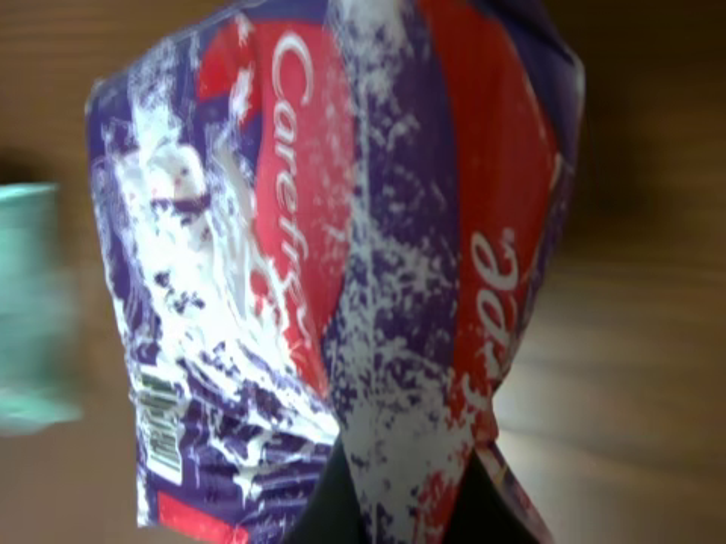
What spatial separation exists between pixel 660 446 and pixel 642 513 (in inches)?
1.13

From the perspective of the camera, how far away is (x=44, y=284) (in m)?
0.249

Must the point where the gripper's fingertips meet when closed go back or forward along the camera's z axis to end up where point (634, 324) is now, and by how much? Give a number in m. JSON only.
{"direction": "forward", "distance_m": 0.059}

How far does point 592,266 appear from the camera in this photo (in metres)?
0.154

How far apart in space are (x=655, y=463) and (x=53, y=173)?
0.924ft

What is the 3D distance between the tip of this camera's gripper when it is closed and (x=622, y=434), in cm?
11.3

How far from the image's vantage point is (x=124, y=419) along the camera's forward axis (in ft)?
0.880

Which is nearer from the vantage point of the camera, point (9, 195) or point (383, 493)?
point (383, 493)

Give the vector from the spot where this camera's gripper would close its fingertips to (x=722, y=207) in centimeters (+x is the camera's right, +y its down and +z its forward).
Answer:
(9.9, -5.3, 4.1)

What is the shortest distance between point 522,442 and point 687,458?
0.178 feet

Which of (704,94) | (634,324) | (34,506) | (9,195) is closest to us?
(704,94)

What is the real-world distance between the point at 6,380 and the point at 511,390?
0.778 feet

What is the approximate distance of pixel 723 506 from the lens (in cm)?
15.9

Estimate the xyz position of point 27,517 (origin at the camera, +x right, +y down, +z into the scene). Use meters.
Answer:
(-0.225, 0.166, 0.341)

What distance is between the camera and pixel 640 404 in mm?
160

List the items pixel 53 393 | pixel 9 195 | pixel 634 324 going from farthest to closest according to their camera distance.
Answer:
1. pixel 53 393
2. pixel 9 195
3. pixel 634 324

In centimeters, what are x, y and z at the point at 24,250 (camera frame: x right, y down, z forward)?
(-15.6, -1.0, 23.3)

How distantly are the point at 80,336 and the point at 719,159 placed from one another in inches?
11.37

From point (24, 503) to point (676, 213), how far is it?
0.412 m

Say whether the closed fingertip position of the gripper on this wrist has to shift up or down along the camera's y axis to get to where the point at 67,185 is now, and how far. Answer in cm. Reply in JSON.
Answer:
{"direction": "up", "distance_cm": 7.5}

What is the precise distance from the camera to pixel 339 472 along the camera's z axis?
0.067 metres

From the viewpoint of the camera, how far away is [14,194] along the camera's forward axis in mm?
223

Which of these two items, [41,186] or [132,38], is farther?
[41,186]

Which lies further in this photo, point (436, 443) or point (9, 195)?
point (9, 195)

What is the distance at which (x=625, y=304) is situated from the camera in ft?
0.503

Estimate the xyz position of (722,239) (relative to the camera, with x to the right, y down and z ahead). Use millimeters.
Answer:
(106, -10, 138)

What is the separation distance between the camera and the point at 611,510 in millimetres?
174
